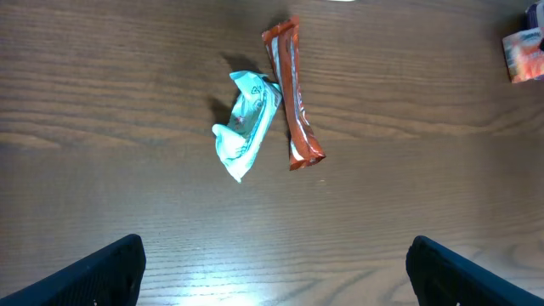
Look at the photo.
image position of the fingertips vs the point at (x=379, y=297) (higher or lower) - higher
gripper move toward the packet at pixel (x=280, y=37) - 0.008 m to the right / 0.052 m up / 0.272 m forward
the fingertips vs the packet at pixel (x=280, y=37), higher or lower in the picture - lower
